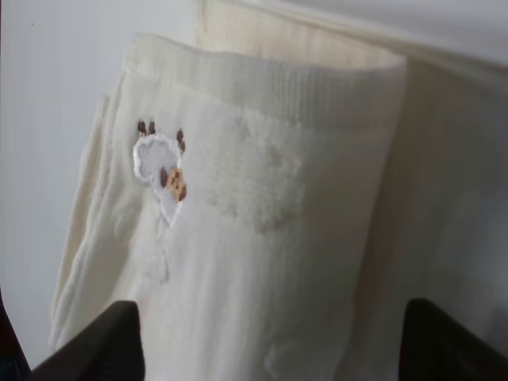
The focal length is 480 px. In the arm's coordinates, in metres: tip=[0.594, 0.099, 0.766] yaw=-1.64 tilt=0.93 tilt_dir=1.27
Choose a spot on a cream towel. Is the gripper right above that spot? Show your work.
Cream towel: at (262, 239)
Going straight down, the gripper lands at: (265, 312)
Error right in the image ≈ 0.000 m
Error up in the image ≈ 0.019 m
Image right, in the arm's axes = (cos(yaw), sin(yaw)) = (cos(-1.64), sin(-1.64)) = (-0.069, -0.998)
Image up, in the arm's axes = (-sin(yaw), cos(yaw)) = (0.998, -0.069)
Move = error right * image right + error up * image up = 0.000 * (-0.069, -0.998) + 0.019 * (0.998, -0.069) = (0.019, -0.001) m
New position = tip + move = (0.594, 0.099) + (0.019, -0.001) = (0.613, 0.098) m
Distance to move = sqrt(0.019^2 + (-0.001)^2) = 0.019 m
Lined up (within 0.02 m)? 0.019 < 0.02, so yes
